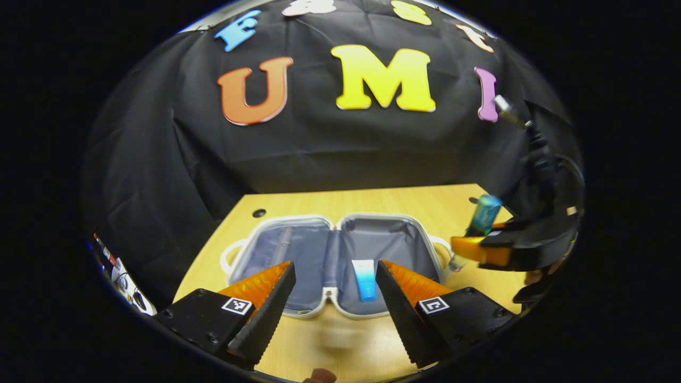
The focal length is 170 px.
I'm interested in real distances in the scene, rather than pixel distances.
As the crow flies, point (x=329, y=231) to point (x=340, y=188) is 11.6 inches.
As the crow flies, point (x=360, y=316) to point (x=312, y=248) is 7.5 inches.
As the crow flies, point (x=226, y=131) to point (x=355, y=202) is 22.9 inches.
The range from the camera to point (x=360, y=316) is 8.3 inches.
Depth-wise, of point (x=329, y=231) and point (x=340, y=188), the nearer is point (x=329, y=231).
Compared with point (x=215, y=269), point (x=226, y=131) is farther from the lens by 7.8 inches.
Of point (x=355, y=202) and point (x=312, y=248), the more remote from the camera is point (x=355, y=202).
